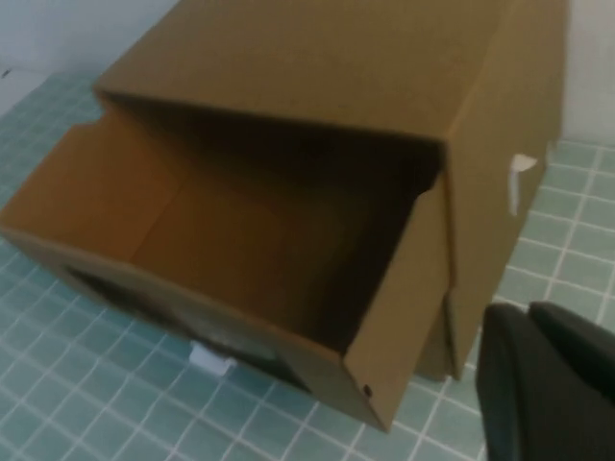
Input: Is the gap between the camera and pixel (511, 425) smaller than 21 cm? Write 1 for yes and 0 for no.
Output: 1
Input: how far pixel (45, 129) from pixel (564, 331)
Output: 88.9 cm
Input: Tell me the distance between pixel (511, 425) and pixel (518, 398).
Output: 0.4 cm
